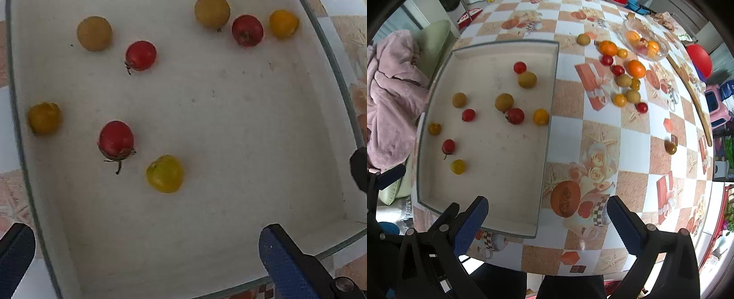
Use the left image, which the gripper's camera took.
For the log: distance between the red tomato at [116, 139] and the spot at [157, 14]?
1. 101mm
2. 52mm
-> 1. 101mm
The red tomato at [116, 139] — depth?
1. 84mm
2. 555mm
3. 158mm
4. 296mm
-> 3. 158mm
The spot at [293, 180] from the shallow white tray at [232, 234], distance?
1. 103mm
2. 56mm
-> 2. 56mm
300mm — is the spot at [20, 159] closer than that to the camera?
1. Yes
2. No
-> 1. Yes
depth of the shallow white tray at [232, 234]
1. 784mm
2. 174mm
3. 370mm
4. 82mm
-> 2. 174mm
